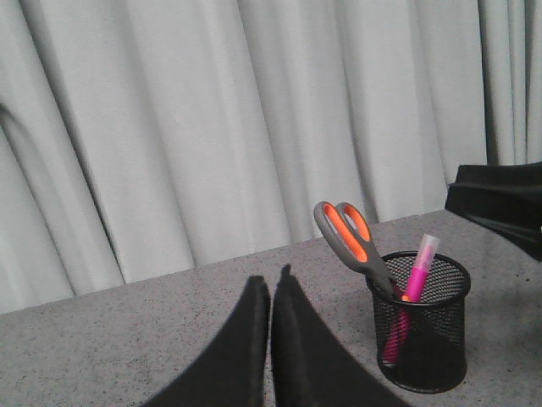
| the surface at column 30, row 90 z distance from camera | 52.2 centimeters |
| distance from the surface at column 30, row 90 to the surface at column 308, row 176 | 39.6 centimeters |
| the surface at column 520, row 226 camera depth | 30.4 centimeters |
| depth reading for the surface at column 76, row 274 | 62.1 centimeters |
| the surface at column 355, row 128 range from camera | 68.3 centimeters |
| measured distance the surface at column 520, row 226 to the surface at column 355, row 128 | 40.1 centimeters |
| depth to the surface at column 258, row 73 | 61.9 centimeters |
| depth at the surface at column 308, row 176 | 66.1 centimeters |
